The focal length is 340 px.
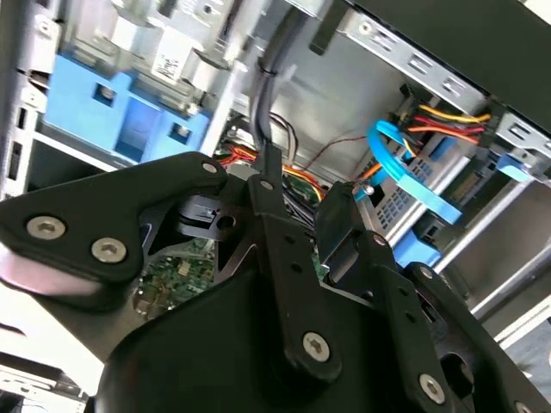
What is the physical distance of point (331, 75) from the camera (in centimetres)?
32.9

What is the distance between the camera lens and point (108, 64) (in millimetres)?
177

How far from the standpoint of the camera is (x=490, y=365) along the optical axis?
0.089 meters

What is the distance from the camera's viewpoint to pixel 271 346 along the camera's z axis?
0.065 metres

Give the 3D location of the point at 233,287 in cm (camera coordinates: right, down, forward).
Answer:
(-0.9, 1.9, 7.6)

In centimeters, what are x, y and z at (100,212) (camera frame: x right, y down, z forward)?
(-3.8, 0.2, 7.4)

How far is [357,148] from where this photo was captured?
363 millimetres

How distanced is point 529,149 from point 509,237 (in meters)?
0.098

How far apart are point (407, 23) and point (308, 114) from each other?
0.198 metres

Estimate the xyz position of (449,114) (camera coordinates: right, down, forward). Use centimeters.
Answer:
(9.7, -5.0, 18.8)

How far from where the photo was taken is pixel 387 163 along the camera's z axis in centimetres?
18.9

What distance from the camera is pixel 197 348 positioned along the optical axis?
60 millimetres

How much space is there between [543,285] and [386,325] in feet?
0.692

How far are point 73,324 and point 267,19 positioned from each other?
0.595 feet

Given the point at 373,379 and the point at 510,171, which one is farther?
the point at 510,171

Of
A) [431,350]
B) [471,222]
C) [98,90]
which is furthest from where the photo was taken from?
[471,222]

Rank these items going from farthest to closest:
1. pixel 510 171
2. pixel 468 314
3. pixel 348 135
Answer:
pixel 348 135 → pixel 510 171 → pixel 468 314

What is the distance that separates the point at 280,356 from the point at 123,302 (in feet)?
0.109

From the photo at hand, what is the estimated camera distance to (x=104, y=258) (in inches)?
2.56

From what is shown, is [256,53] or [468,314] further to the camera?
[256,53]

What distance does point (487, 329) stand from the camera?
0.247 metres

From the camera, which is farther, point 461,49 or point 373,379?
point 461,49

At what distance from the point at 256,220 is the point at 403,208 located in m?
0.185
